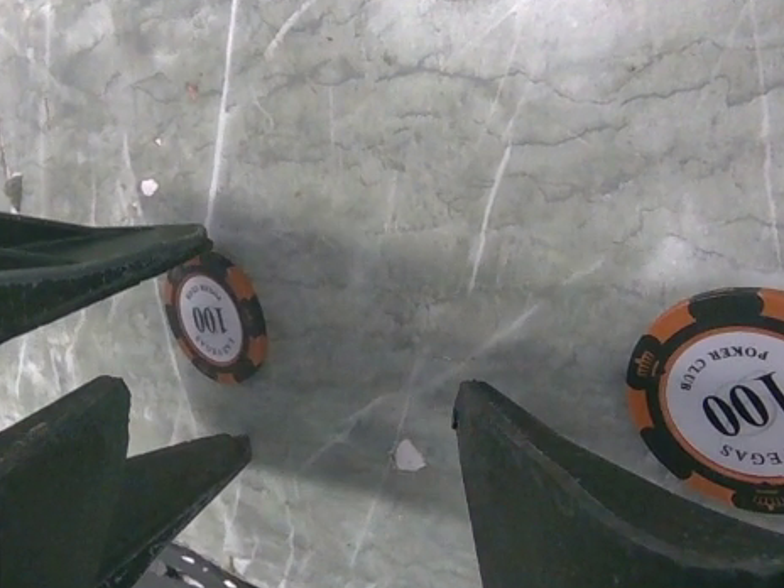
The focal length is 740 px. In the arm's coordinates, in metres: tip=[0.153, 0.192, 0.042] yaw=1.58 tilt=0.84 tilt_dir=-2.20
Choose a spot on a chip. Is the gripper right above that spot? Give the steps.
Chip: at (764, 394)
Spot straight below the gripper: (388, 337)
Gap right in the picture ≈ 0.076 m
Gap up in the picture ≈ 0.014 m, after correcting for the viewing angle (in raw pixels, the point is below the landing spot)
Picture right, in the arm's axes = (cos(yaw), sin(yaw)) = (cos(1.58), sin(1.58)) = (-0.009, 1.000)
Picture up, in the arm's axes = (-sin(yaw), cos(yaw)) = (-1.000, -0.009)
Move = gap right * picture right + gap up * picture up = 0.076 * (-0.009, 1.000) + 0.014 * (-1.000, -0.009) = (-0.015, 0.076) m
Goal = tip + move = (0.153, 0.192) + (-0.015, 0.076) = (0.138, 0.268) m
Length of the move = sqrt((-0.015)^2 + 0.076^2) = 0.077 m
Lined up (within 0.02 m)? 0.077 >= 0.02, so no
